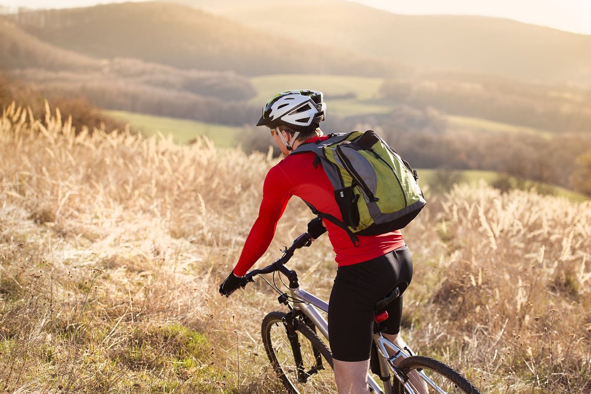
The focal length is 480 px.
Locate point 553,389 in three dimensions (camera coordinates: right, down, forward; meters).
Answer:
(1.95, 1.46, 3.67)

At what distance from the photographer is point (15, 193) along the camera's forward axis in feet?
20.3

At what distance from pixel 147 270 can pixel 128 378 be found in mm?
1962

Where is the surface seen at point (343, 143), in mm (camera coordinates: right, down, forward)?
(270, -300, 2730)

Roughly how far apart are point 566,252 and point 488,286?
1131 mm

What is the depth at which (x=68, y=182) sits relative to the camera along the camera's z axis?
22.4 ft

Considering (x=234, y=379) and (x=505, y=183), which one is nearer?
(x=234, y=379)

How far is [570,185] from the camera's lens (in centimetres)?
5222

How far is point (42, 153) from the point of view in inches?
352

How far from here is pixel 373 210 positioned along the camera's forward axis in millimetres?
2554

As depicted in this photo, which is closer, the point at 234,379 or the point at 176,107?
the point at 234,379

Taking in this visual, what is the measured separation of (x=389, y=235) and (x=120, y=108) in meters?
70.5

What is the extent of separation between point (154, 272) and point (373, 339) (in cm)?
282

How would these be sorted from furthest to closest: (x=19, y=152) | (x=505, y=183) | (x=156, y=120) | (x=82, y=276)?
(x=156, y=120) → (x=505, y=183) → (x=19, y=152) → (x=82, y=276)

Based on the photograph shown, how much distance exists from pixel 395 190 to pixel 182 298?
9.60 feet

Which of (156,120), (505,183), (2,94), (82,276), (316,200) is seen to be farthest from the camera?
(156,120)

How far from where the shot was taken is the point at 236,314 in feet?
16.1

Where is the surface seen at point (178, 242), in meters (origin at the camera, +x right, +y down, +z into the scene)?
(-1.64, 0.63, 6.76)

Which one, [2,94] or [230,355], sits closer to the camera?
[230,355]

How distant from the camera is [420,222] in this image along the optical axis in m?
10.7

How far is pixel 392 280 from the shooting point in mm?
2711

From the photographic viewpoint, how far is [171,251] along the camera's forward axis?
5.95 meters

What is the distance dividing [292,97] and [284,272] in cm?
113
